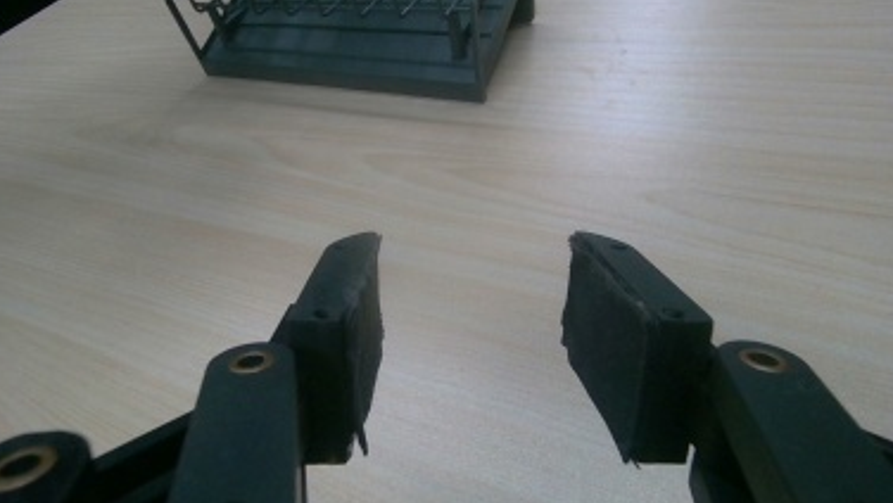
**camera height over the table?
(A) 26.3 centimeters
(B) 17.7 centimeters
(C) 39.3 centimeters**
B

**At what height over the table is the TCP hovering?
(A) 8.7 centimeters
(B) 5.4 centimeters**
A

